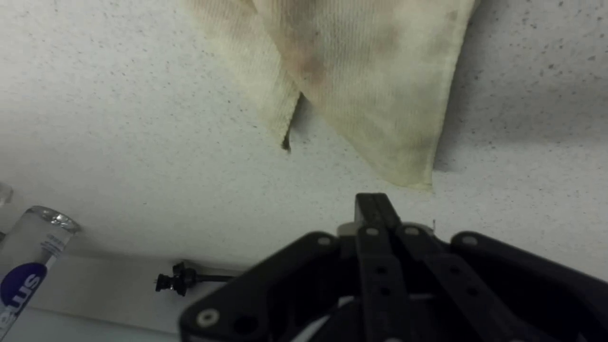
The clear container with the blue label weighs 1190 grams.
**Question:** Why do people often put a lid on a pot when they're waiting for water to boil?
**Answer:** A lid traps heat and steam, so the water comes to a boil faster.

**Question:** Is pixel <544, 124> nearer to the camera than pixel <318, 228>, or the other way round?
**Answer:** Pixel <544, 124>.

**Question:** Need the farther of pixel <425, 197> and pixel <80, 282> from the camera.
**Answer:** Pixel <80, 282>.

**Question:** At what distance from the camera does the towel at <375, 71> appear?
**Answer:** ~197 mm.

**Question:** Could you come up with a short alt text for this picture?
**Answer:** A black robotic gripper over a speckled pale counter with a stained cream cloth and a clear container with a blue label.

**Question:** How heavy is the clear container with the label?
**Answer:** 1190 grams

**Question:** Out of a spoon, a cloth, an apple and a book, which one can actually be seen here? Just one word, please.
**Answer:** Cloth

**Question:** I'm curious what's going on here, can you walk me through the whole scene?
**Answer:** A pale, speckled surface is seen from close up, with a stained, cream-coloured cloth lying at the top. Black mechanical gripper parts reach in from the bottom, and a clear container with a blue label is at the lower left. A small black knobbed piece sits near the bottom edge.

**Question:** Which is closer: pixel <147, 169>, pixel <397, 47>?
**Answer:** Pixel <397, 47>.

